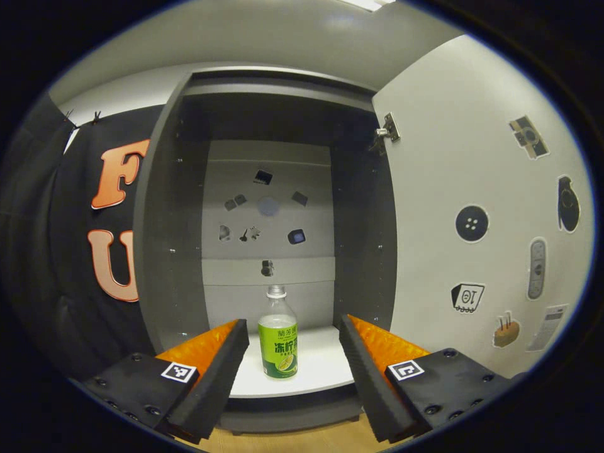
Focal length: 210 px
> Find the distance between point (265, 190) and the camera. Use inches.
19.8 inches
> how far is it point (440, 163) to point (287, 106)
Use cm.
28.8 centimetres
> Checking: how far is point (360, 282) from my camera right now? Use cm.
39.2 centimetres
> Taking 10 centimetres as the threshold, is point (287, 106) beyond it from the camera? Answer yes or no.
Yes
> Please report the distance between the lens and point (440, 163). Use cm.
19.6 centimetres
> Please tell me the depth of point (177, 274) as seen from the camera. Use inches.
10.8 inches
